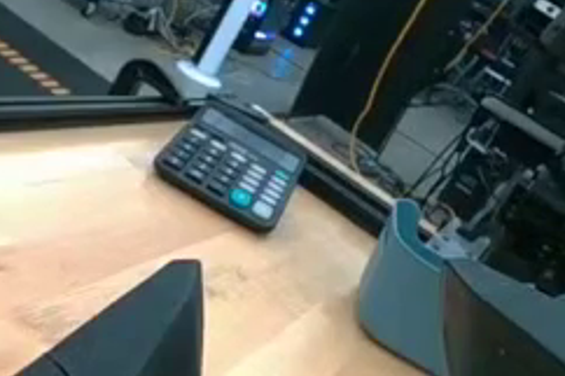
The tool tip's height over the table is 20cm.
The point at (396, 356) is 0cm above the table.
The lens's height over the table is 24cm.
